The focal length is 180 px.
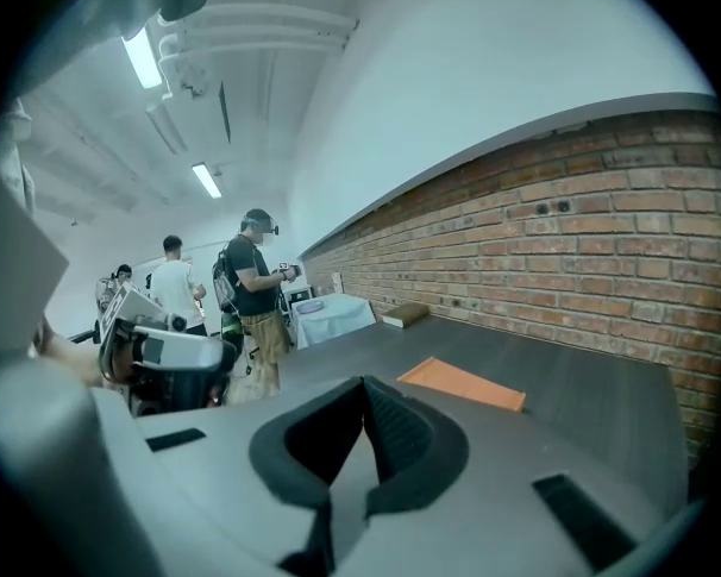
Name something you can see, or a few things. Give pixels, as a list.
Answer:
- brick wall (602, 217)

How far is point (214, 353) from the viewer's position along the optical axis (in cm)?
10.5

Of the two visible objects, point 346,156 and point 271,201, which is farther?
point 271,201

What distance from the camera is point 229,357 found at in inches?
4.44

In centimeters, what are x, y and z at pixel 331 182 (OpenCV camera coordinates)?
(-24.6, -88.8, 138.2)

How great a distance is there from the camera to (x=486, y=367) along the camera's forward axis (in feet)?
1.438

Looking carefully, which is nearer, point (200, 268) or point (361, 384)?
point (361, 384)

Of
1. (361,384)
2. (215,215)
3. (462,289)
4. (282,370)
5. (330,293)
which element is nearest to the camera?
(361,384)

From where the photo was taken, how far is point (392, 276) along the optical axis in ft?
3.860

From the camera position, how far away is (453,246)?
2.380 feet

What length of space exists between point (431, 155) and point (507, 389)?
0.751 metres

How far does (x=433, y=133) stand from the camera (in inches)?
20.16

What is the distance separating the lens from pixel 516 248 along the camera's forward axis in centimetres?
49.2

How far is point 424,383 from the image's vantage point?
35.9 centimetres

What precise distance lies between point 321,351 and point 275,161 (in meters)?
3.252

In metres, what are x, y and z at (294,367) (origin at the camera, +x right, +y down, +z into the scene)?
(-0.256, 0.303, 0.643)

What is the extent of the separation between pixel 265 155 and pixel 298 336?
285.1cm

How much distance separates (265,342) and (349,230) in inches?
44.85
